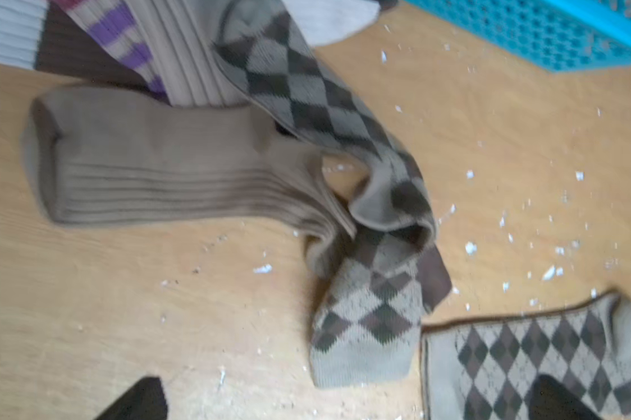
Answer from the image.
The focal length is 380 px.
Input: Is the plain tan brown-cuffed sock near (124, 158) right or left of the gripper's fingertips from this viewpoint?
Output: left
Input: Say the robot moves its gripper 300 millimetres forward in the direction it's pointing. Would the fingertips end up short of where they'd be level with the plain tan brown-cuffed sock near (124, 158)? (yes/no)
Output: no
